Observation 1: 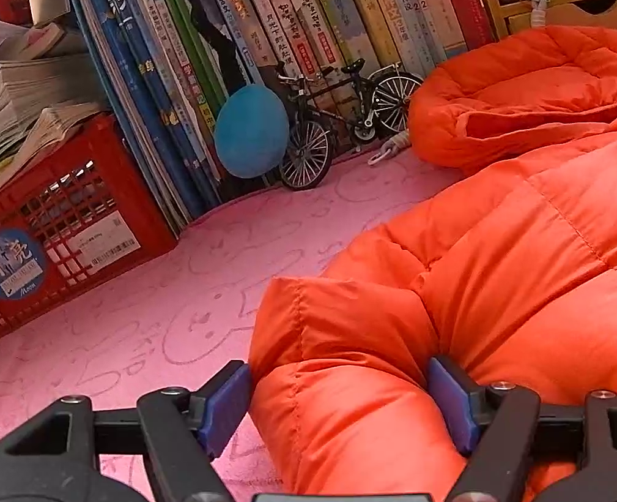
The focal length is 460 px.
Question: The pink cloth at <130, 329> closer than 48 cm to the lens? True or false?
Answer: True.

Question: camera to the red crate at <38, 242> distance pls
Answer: Approx. 39.5 cm.

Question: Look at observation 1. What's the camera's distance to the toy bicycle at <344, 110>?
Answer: Approx. 40.8 cm.

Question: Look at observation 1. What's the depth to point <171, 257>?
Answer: Approx. 38.8 cm.

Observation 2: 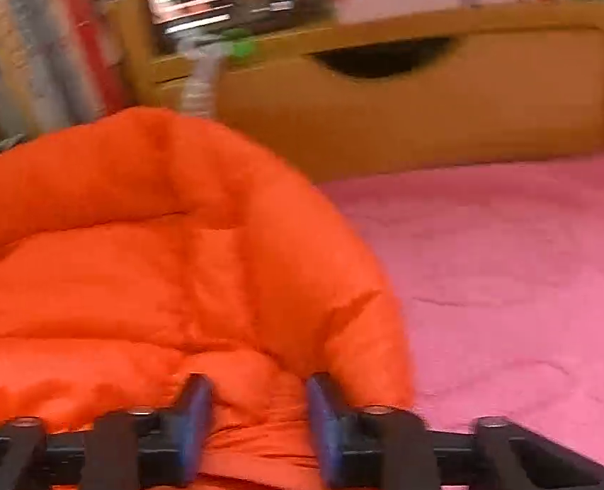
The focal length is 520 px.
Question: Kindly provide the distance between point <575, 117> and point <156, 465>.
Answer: Approx. 24.1 cm.

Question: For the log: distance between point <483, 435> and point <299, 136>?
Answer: Approx. 19.3 cm.

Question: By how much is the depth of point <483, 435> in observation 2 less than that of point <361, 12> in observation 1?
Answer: 30.6 cm.

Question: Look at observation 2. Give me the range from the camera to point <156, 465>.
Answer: Approx. 8.8 cm.

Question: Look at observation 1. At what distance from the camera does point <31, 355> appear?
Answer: Approx. 34.4 cm.

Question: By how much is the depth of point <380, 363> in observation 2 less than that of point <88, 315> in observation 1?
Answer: 23.9 cm.

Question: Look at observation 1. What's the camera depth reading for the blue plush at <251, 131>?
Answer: Approx. 36.2 cm.

